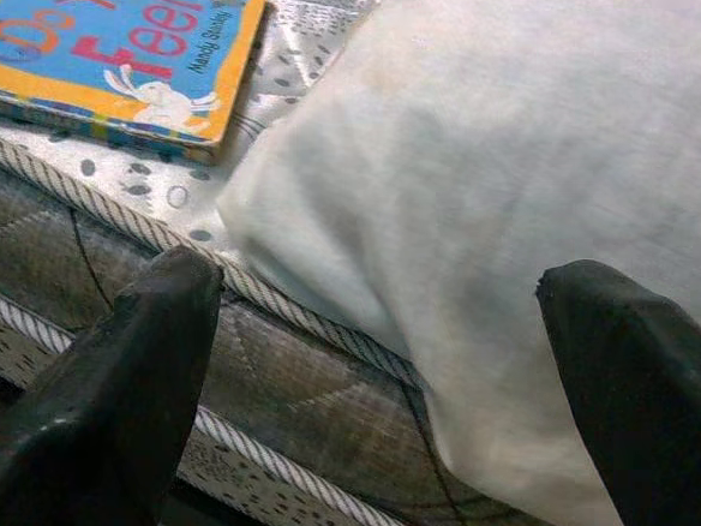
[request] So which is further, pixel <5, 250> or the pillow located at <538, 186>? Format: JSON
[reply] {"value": "pixel <5, 250>"}
